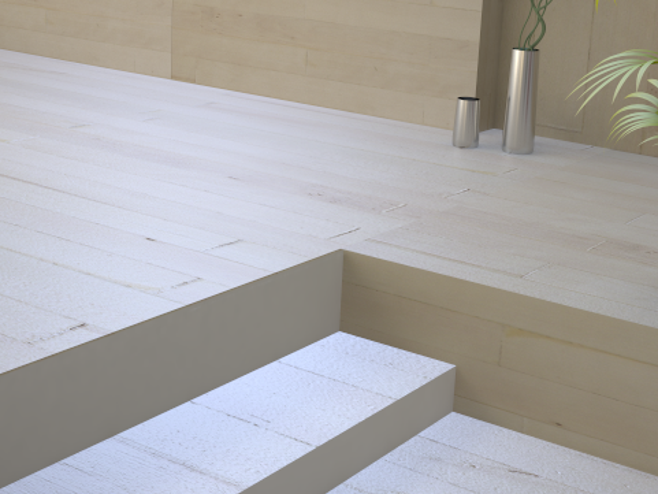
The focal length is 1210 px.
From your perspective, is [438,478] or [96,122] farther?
[96,122]

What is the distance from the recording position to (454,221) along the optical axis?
104 inches

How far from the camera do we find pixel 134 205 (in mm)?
2634

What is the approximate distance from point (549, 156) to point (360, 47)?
76cm

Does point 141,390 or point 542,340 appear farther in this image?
point 542,340

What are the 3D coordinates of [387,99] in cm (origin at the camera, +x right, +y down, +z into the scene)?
(18, -46, 372)

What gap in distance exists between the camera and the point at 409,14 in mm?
3607

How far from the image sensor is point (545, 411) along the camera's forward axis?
2202 millimetres

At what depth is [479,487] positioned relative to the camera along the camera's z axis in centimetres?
204

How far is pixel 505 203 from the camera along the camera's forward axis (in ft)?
9.19

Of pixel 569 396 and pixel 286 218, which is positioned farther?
pixel 286 218

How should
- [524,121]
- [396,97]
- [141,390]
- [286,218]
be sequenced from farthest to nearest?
[396,97] → [524,121] → [286,218] → [141,390]

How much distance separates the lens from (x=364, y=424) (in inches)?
81.1

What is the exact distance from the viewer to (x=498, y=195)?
2.87 m

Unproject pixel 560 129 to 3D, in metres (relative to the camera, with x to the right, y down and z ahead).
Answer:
(0.69, -0.35, 3.54)

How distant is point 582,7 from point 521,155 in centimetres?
49

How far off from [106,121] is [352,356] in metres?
1.47

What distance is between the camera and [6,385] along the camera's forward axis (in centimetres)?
176

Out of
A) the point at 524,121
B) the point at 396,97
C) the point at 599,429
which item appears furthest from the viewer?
the point at 396,97

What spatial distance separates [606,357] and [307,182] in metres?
1.02

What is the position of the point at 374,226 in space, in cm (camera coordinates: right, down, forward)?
(10, -4, 256)

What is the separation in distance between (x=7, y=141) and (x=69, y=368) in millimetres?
1466

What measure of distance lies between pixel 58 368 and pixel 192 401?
324mm
